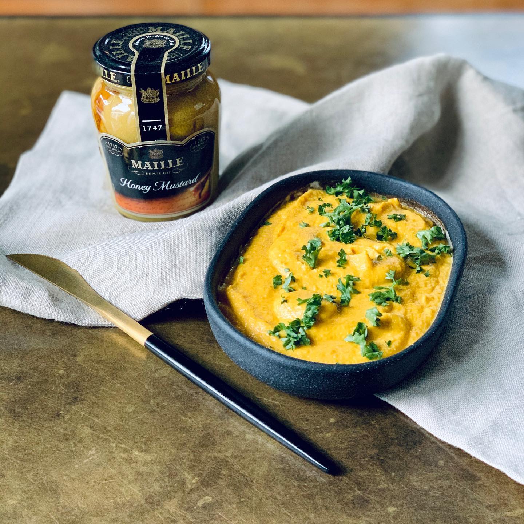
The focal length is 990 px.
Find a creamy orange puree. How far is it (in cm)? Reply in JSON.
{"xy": [361, 264], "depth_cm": 49.4}
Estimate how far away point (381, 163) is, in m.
0.589
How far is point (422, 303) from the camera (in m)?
0.482
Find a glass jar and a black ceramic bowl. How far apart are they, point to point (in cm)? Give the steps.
Glass jar: pixel (157, 120), depth ≈ 53.5 cm
Black ceramic bowl: pixel (329, 372), depth ≈ 44.0 cm
Gap in the image plane ≈ 15.2 cm
Depth gap = 53.5 − 44.0 = 9.5 cm
Total distance = √(gap in the image plane² + depth gap²) = √(15.2² + 9.5²) = 17.9 cm
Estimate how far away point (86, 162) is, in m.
0.657
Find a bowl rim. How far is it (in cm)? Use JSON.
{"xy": [335, 366], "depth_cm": 44.0}
